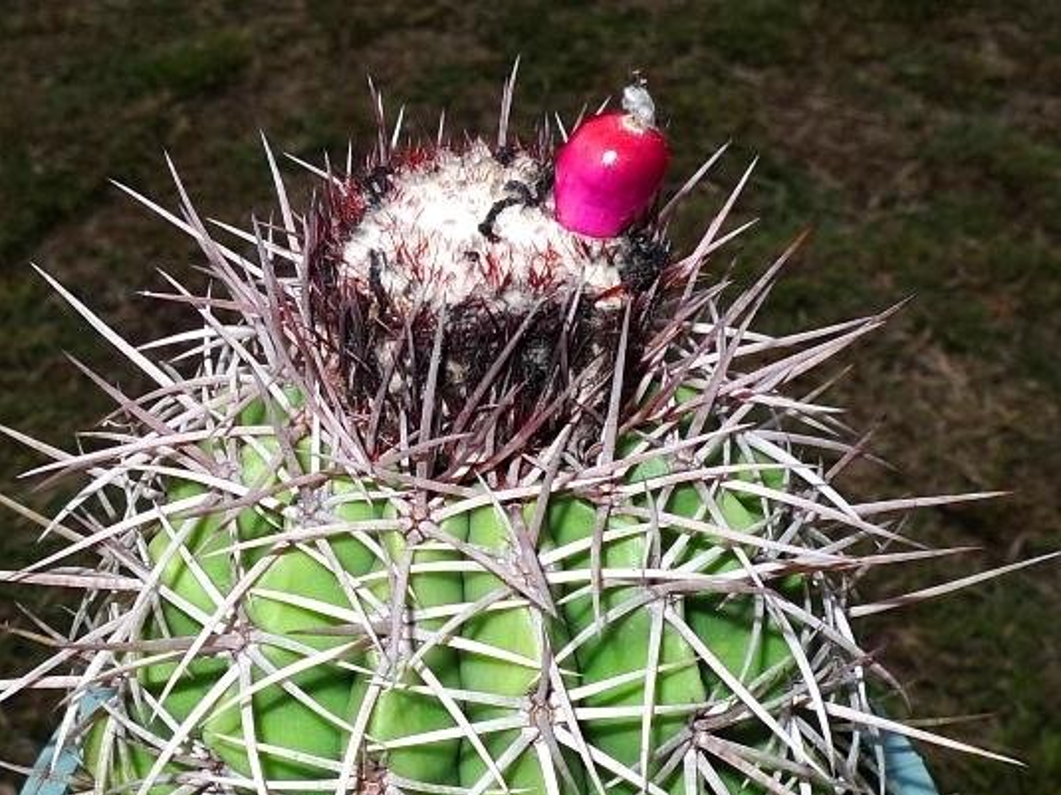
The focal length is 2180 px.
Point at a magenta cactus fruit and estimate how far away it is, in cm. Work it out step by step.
Pixel: (611, 167)
Endpoints: (576, 232), (649, 96)
Span in pixels = √((649 - 576)² + (232 - 96)²) = 154 px
Actual span ≈ 2.6 cm
Distance = focal length × actual span / span in pixels = 2180 × 2.6 / 154 = 36.8 cm
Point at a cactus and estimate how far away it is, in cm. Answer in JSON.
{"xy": [471, 649], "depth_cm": 36.9}
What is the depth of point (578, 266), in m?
0.380
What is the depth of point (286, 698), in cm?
38.4
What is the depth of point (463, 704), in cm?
37.7
